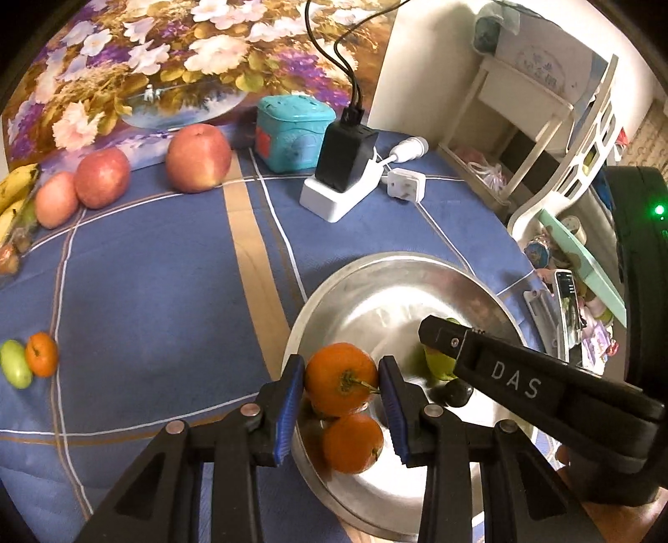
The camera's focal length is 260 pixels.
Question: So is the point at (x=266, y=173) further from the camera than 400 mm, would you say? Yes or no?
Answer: No.

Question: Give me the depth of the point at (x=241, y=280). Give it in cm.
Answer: Close to 19.5 cm.

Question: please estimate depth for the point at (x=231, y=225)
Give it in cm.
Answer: The depth is 22.1 cm.

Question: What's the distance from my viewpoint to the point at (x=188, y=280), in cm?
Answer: Roughly 18.3 cm.

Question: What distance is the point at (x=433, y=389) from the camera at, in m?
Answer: The depth is 0.194 m.

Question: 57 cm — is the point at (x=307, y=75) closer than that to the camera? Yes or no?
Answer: Yes.

